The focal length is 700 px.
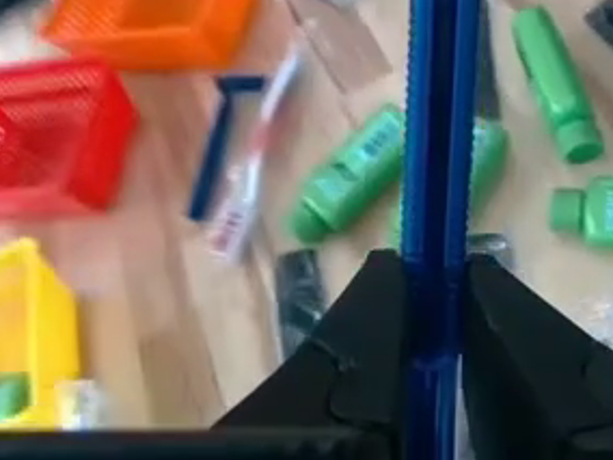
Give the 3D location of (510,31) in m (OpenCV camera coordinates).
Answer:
(0.133, -0.129, 0.436)

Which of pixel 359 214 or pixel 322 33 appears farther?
pixel 322 33

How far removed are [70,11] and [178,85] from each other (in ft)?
0.33

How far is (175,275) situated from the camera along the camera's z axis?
45.2 centimetres

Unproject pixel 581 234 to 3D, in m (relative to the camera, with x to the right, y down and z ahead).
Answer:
(0.145, 0.002, 0.358)

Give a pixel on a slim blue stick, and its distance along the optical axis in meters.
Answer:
[426,42], 0.090 meters

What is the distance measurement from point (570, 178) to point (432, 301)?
12.18 inches

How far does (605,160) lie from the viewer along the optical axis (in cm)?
37.2

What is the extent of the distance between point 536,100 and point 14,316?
35.8 centimetres

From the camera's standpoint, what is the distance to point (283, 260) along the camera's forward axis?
420 millimetres

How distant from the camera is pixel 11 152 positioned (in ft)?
1.84

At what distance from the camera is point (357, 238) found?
0.41 m

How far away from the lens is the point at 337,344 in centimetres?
7.5

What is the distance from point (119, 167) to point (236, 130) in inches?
3.58

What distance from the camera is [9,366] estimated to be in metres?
0.47

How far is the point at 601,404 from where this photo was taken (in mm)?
61

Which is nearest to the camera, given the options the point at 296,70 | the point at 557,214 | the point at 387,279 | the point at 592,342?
the point at 592,342

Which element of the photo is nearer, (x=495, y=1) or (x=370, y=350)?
(x=370, y=350)
